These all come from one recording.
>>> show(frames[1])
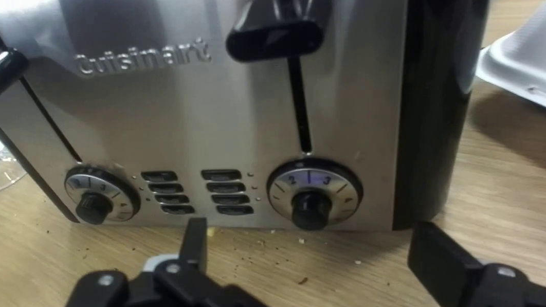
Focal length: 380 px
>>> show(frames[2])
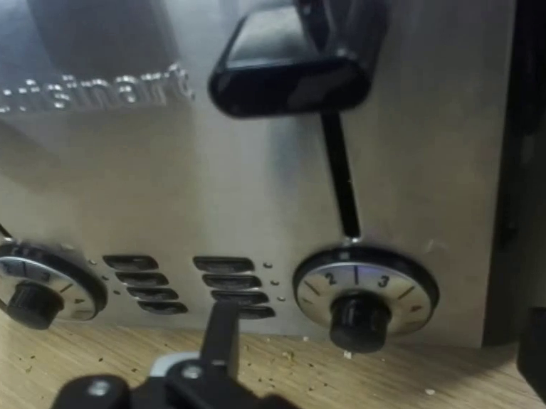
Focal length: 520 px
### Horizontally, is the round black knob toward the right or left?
Right.

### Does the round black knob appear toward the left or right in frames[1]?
Left.

